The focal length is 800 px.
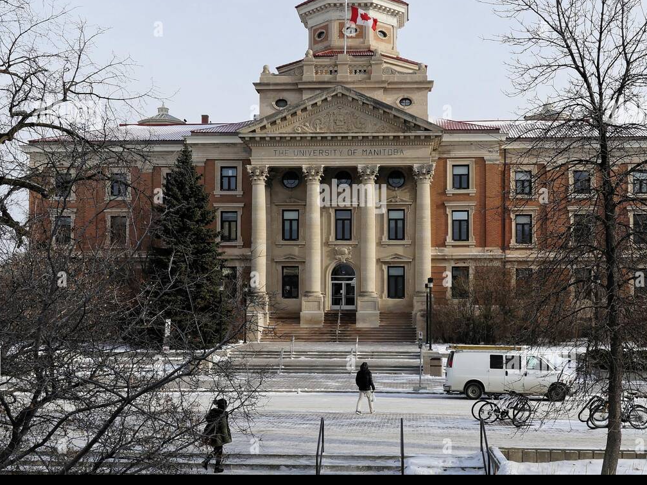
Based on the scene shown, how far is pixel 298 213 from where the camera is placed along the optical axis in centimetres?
5529

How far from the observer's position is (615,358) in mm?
13546

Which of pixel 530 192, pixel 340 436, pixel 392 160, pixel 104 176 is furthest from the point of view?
pixel 392 160

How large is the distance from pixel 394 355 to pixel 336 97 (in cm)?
1799

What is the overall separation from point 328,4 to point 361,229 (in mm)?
18552

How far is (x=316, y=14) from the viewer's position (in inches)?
2401

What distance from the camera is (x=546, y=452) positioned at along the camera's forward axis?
55.9 ft

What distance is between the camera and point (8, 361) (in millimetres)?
7993

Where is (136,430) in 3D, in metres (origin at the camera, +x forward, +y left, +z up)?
(8.72, 2.02, -2.03)

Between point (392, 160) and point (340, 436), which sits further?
point (392, 160)

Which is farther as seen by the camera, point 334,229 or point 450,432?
point 334,229

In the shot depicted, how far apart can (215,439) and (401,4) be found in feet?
171

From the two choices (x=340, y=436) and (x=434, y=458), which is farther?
(x=340, y=436)

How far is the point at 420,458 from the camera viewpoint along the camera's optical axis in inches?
667

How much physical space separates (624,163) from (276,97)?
41.9 m

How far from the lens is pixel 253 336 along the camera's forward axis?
160ft

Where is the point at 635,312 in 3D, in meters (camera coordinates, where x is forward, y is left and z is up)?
(14.28, -5.66, -1.26)

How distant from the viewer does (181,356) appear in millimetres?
8870

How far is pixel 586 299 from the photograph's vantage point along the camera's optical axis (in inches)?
578

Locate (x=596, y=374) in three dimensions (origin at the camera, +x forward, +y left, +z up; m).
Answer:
(15.21, -5.26, -2.55)

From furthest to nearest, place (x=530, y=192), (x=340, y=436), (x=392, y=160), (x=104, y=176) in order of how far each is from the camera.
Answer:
(x=392, y=160) → (x=340, y=436) → (x=530, y=192) → (x=104, y=176)

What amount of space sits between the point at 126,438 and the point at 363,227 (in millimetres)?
43384

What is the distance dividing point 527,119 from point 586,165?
64.9 inches
